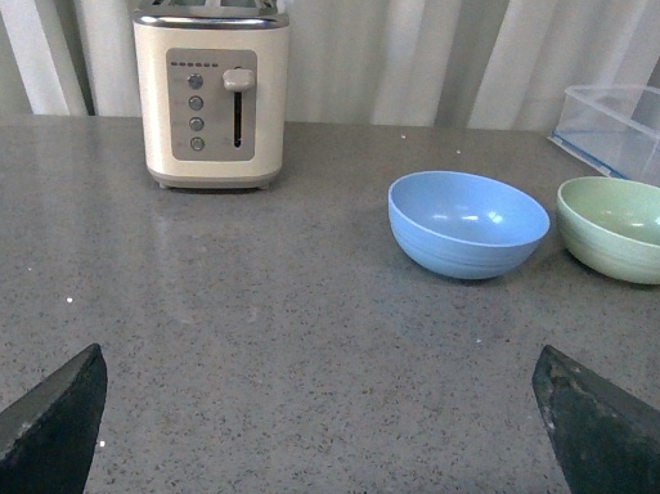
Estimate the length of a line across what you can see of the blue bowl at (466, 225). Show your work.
True size ≈ 12.7 cm
Edges: (391, 225), (548, 225)
Size in the image = 548 - 391 = 157 px
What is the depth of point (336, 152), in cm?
68.9
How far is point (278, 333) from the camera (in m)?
0.376
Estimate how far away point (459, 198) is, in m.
0.495
